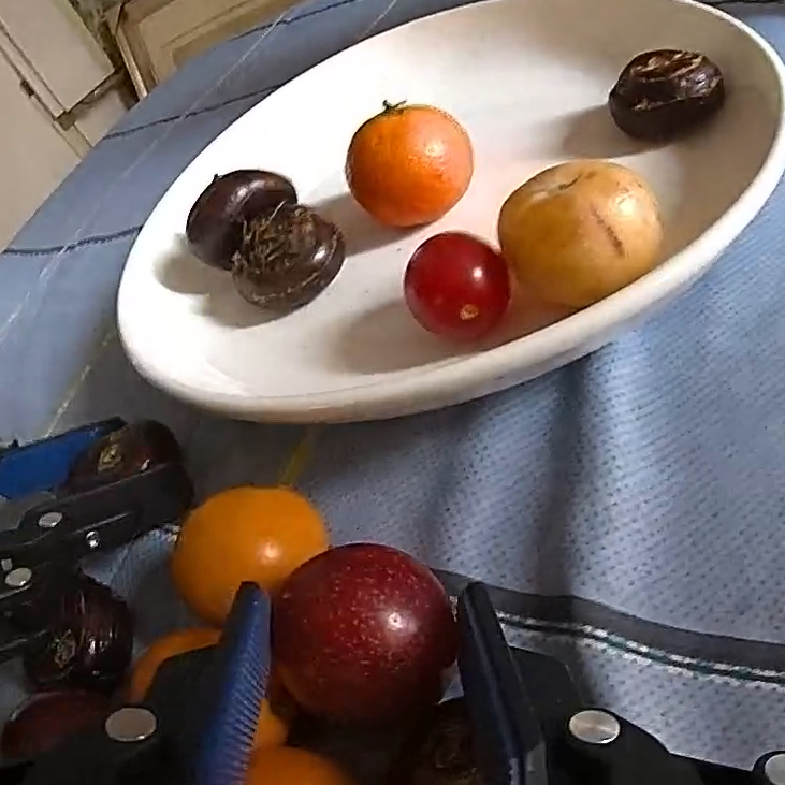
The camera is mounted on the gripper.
right or left: where does the red cherry tomato seen at column 453, row 281 have to go to get to the dark red round fruit seen at column 41, row 723? Return JSON.

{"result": "left"}

If the white plate seen at column 524, row 68 were picked up and set down at the dark red round fruit seen at column 41, row 723, which way would it have moved across the image: left or right? Return JSON.

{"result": "left"}

Which vertical direction in the frame gets the dark red round fruit seen at column 41, row 723 over to the red cherry tomato seen at column 453, row 281? Return JSON.

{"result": "up"}

